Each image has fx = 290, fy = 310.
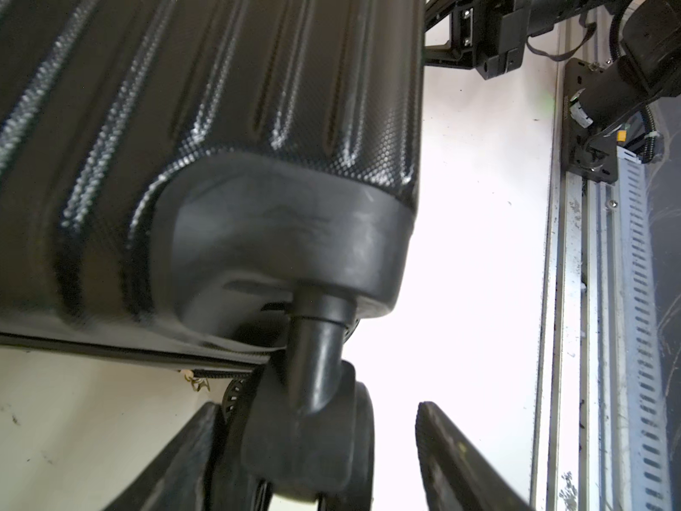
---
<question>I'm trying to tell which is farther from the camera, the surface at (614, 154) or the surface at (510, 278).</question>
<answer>the surface at (614, 154)</answer>
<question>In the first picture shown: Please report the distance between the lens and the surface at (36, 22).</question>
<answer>6.7 centimetres</answer>
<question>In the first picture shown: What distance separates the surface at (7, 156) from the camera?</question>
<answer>5.8 centimetres</answer>
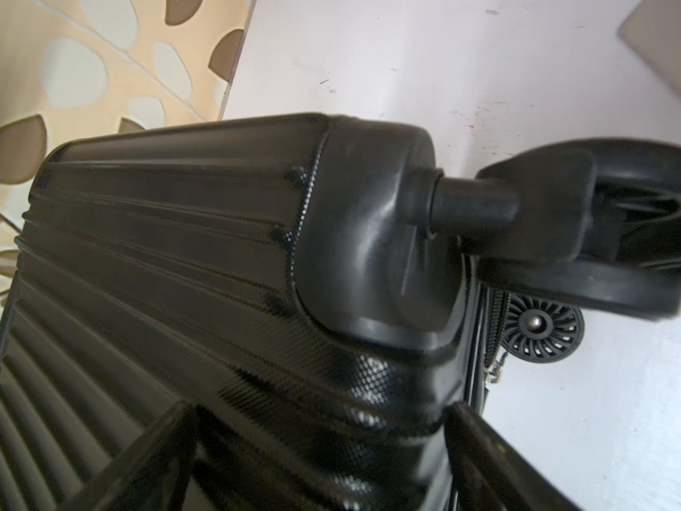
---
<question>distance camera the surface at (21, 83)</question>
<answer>29.5 centimetres</answer>
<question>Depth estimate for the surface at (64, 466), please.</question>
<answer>13.2 centimetres</answer>
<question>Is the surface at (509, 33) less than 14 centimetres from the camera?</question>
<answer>no</answer>
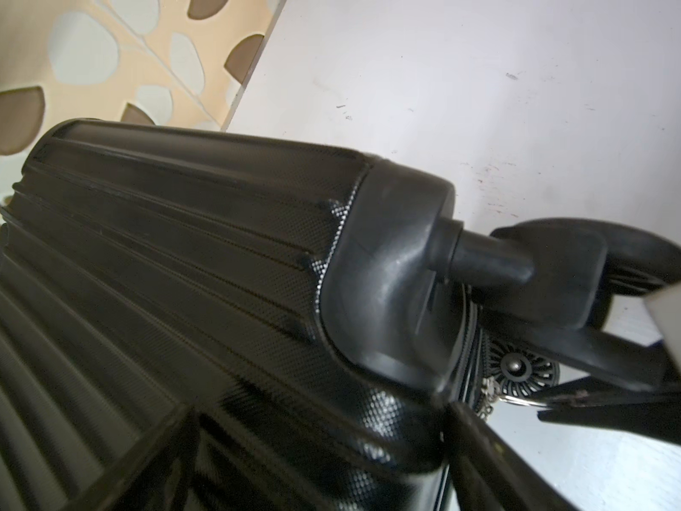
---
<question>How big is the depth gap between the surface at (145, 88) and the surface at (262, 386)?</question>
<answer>28.6 centimetres</answer>
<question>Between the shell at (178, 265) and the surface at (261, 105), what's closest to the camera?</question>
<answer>the shell at (178, 265)</answer>
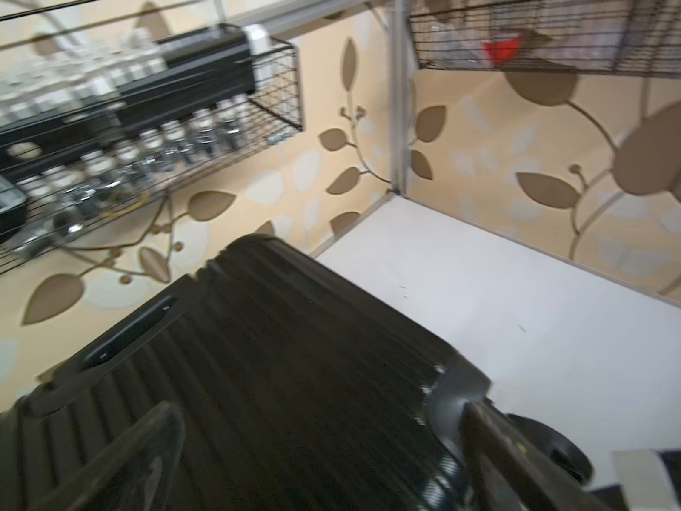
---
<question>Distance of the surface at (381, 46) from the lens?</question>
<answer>59.3 centimetres</answer>
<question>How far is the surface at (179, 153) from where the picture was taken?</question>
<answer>28.1 centimetres</answer>
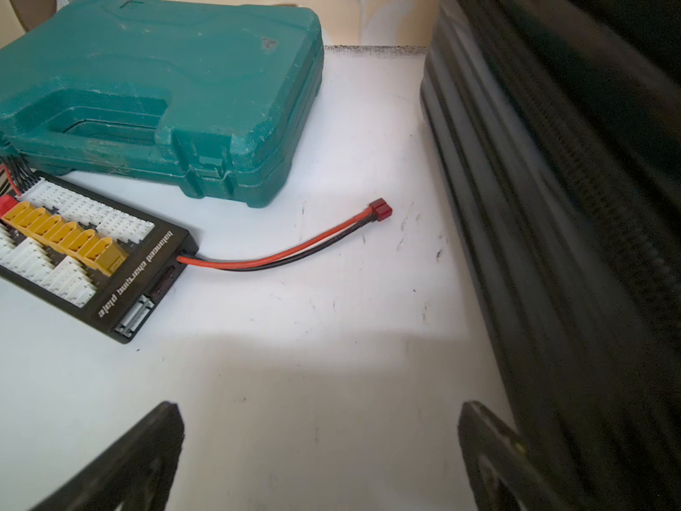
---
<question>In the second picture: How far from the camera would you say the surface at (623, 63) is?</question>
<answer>24.4 centimetres</answer>
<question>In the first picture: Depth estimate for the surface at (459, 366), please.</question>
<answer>28.8 centimetres</answer>
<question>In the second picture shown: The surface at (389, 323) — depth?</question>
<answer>8.1 centimetres</answer>
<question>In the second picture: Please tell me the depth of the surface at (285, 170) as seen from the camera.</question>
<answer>9.6 centimetres</answer>
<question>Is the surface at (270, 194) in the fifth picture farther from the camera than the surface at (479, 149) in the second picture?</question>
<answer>no</answer>
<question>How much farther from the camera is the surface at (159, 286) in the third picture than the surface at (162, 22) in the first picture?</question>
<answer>5.2 centimetres</answer>
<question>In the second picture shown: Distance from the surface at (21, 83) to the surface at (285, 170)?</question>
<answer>42.6 centimetres</answer>
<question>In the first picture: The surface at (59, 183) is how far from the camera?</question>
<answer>5.7 centimetres</answer>
